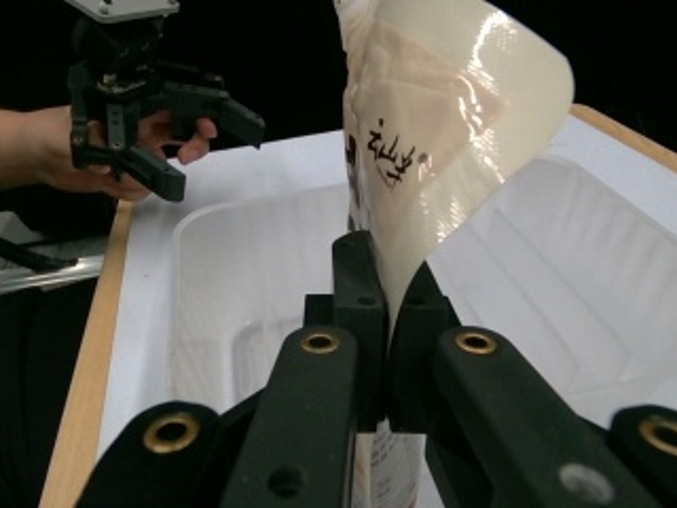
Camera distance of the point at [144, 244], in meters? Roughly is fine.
I'd estimate 0.40 meters.
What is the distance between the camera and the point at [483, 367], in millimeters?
I'd estimate 67 millimeters.
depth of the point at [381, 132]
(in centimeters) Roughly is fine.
Around 9 centimeters.
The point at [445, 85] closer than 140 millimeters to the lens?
yes
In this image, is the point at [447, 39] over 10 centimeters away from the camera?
no
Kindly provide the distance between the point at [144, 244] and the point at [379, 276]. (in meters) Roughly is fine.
Estimated: 0.35 meters.
